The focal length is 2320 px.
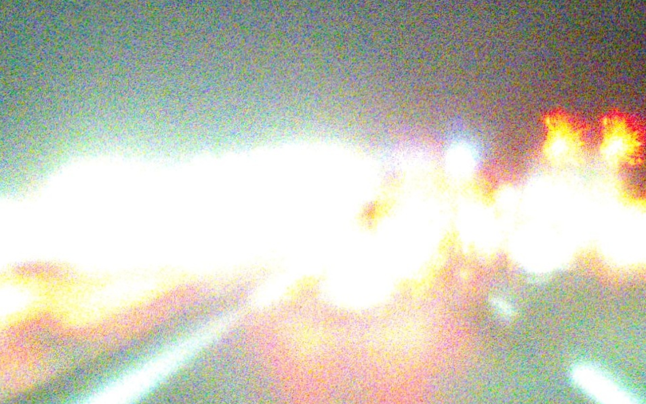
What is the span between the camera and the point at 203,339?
26301mm

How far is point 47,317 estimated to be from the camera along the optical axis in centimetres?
2974

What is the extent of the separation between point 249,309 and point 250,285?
1.00 feet

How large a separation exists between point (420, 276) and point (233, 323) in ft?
8.04

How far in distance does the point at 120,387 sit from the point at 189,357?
186 inches

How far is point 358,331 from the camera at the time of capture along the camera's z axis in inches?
1157

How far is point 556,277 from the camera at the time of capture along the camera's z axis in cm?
5337

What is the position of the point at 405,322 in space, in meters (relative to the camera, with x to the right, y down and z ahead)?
(1.04, 1.52, 29.46)

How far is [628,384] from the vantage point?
20.0m

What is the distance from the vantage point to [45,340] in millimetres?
29648

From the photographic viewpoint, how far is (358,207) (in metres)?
29.5

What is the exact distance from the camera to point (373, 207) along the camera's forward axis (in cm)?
2955

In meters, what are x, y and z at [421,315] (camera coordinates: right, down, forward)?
(1.25, 1.44, 29.51)

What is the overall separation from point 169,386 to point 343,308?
386 inches

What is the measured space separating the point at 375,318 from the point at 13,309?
458cm

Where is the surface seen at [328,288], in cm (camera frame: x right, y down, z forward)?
(7, 109, 2963)

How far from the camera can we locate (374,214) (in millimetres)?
29521
